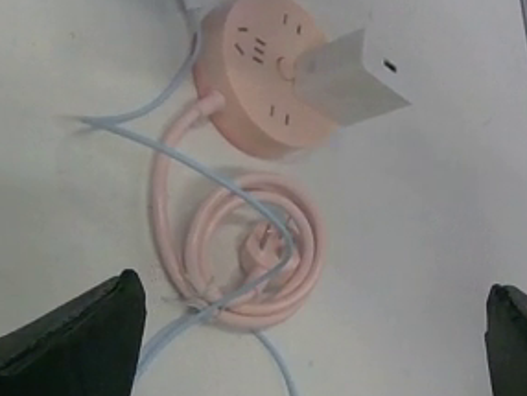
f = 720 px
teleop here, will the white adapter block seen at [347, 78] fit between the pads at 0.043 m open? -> nope
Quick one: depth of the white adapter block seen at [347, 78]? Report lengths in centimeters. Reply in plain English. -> In camera coordinates, the white adapter block seen at [347, 78] has a depth of 42.6 cm.
